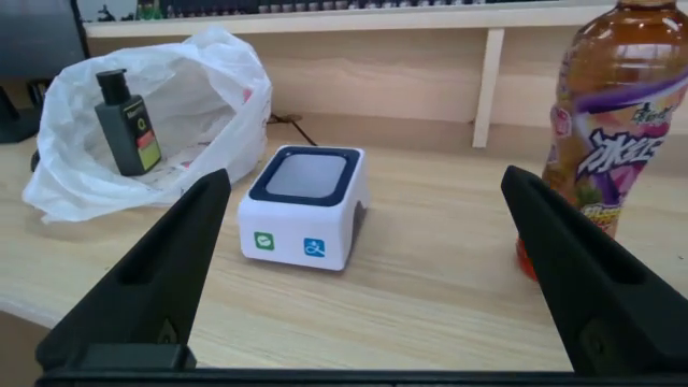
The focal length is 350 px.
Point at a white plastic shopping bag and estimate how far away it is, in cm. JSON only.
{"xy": [173, 81], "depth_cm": 56.8}
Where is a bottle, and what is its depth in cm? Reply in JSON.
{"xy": [625, 65], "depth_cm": 18.7}
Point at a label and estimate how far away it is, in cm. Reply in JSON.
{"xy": [610, 130], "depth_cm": 19.9}
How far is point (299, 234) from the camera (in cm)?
29.3
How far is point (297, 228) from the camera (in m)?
0.29
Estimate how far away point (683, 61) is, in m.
0.18
